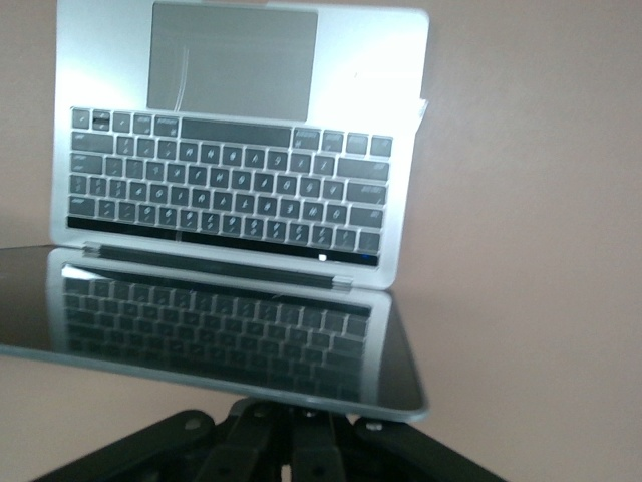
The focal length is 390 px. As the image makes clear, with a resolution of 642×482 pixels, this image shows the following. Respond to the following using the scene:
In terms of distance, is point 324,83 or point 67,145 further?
point 67,145

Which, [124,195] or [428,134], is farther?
[124,195]

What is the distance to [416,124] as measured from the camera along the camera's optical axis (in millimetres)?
299

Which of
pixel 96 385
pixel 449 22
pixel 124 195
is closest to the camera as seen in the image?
pixel 449 22

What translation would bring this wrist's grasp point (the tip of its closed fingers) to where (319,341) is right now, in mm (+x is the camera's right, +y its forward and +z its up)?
(9, 14, 14)

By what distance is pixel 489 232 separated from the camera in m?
0.302

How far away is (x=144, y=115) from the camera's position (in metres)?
0.318

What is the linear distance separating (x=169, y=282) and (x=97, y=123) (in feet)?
0.515

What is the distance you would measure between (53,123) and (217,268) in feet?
0.641

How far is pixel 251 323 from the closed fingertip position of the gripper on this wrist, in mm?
49

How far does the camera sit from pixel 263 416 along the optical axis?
0.380 ft

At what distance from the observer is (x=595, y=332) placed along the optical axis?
0.299 meters

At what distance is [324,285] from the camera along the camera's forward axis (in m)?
0.311

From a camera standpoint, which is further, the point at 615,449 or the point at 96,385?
the point at 96,385

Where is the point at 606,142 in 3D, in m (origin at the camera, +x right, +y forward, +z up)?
(0.211, 0.287, 0.075)

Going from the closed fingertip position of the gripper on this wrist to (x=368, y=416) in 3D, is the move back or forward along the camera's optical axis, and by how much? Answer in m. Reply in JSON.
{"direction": "back", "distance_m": 0.052}

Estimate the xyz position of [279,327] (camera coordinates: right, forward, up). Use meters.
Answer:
(-0.022, 0.197, -0.043)

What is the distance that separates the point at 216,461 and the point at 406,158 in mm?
254

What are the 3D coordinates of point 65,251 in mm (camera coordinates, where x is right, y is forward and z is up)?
(-223, 332, -8)

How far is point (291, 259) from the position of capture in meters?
0.313

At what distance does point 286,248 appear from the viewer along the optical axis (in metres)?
0.313

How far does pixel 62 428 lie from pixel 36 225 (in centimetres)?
19.1

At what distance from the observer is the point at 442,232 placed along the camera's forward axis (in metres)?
0.306

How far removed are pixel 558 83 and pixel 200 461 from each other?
1.082 ft

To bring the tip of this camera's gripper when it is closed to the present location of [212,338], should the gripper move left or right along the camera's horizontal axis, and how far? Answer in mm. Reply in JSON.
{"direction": "left", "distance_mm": 39}

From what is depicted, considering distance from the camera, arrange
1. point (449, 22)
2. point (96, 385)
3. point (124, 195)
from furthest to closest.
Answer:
point (96, 385)
point (124, 195)
point (449, 22)

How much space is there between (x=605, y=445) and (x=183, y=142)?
16.38 inches
